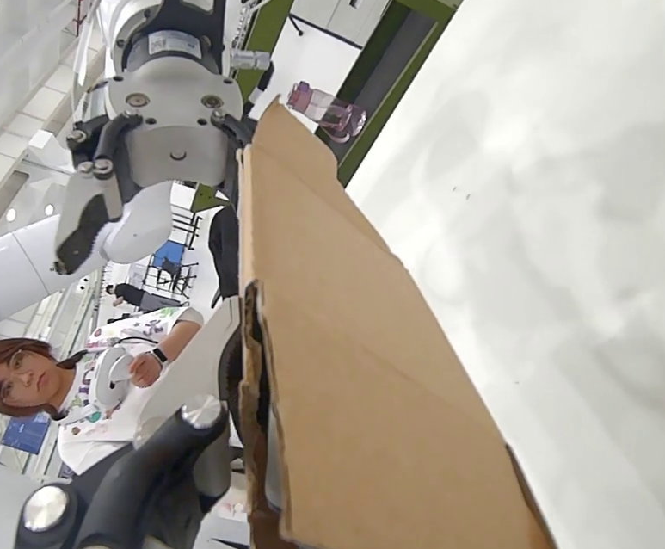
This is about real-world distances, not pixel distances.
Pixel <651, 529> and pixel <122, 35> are 37.2 cm apart.
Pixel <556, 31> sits 30.4 cm from the camera.
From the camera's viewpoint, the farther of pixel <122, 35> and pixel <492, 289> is pixel <492, 289>.
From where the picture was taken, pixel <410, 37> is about 88.2 cm away.
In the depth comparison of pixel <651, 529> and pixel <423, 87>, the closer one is pixel <651, 529>.
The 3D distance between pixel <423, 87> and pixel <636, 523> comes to 41.6 cm.
